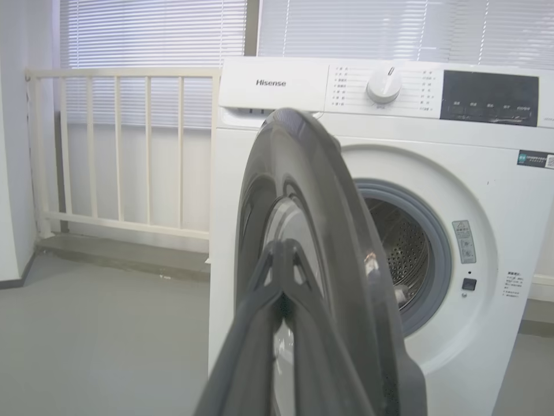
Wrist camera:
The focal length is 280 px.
(1) What's the depth to the point at x=38, y=174? Tell me briefly.
Solution: Somewhere near 60.7 inches.
(2) In this picture, how far from the camera is the white railing at x=145, y=144? Tell me briefly.
Solution: It's 56.4 inches away.
(3) Which is closer to the camera if you compare the point at x=549, y=186 and the point at x=160, y=218? Tell me briefly.
Solution: The point at x=549, y=186.
(4) Determine the distance from the white railing at x=145, y=144 to the point at x=26, y=132. Tell me briefly.
Solution: That's roughly 25.1 inches.
(5) What is the range offset of the point at x=538, y=398 behind the point at x=445, y=104? Tell me briefly.
Solution: The point at x=538, y=398 is 13.7 inches farther back.
(6) Distance of the point at x=531, y=201 from the lens? Tell me briefly.
Solution: Roughly 17.4 inches.
(7) Say the depth of the point at x=26, y=132. Tell me briefly.
Solution: I'd say 56.3 inches.
